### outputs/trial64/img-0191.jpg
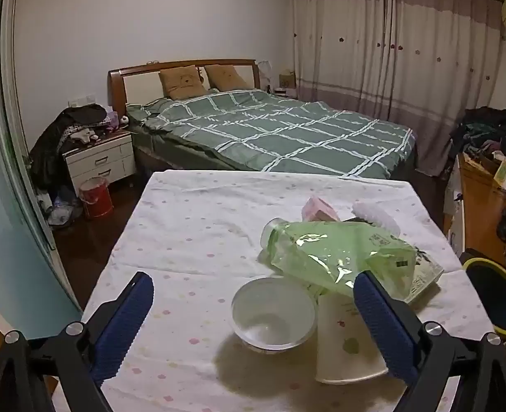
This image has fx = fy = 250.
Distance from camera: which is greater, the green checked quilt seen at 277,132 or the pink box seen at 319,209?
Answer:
the green checked quilt
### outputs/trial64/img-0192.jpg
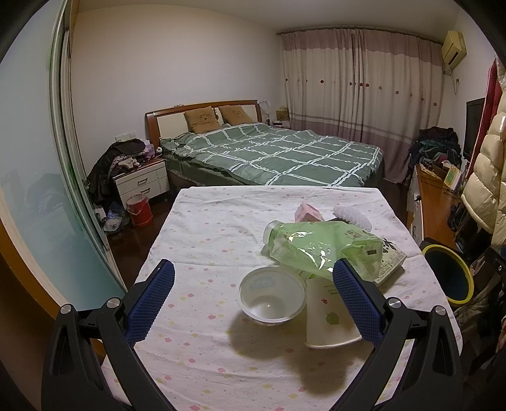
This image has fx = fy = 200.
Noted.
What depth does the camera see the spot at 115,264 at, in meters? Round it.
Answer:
1.2 m
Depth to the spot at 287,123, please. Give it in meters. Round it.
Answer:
3.4 m
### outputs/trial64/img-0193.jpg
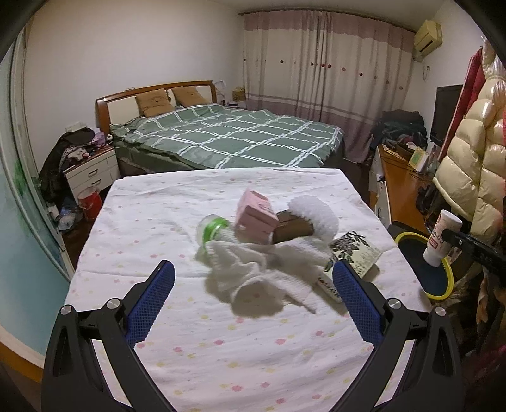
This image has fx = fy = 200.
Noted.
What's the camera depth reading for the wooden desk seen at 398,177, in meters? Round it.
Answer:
1.1 m
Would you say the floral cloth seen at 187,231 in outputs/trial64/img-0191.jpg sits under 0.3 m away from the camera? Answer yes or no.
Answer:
no
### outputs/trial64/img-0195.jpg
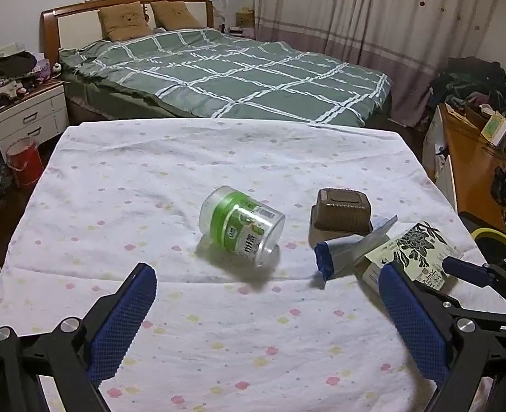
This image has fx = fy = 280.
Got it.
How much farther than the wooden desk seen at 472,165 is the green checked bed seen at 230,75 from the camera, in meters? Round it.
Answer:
0.4 m
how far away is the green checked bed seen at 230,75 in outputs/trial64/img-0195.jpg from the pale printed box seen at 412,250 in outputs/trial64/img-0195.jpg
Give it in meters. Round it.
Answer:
1.3 m
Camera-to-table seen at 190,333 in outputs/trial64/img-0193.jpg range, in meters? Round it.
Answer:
0.2 m
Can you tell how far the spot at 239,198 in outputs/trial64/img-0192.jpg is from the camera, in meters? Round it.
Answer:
0.5 m
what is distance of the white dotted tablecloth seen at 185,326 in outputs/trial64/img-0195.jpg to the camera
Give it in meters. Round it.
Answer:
0.2 m
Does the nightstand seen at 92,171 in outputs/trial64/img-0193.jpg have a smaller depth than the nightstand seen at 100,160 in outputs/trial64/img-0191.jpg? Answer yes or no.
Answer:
yes
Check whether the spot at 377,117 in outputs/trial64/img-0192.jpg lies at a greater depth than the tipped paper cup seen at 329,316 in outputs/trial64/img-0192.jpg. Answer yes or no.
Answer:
yes
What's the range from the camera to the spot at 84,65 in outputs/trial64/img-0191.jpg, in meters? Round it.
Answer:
1.6 m
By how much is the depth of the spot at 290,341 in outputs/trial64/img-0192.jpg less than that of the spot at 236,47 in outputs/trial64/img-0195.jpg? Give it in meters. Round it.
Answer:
1.7 m
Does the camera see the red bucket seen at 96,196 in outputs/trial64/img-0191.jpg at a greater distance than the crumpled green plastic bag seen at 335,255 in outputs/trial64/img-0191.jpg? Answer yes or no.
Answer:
yes
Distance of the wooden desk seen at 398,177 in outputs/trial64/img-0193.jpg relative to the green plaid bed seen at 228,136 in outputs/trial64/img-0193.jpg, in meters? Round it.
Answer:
1.3 m
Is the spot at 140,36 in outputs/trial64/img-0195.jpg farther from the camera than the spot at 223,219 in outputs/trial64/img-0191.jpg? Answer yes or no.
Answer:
yes
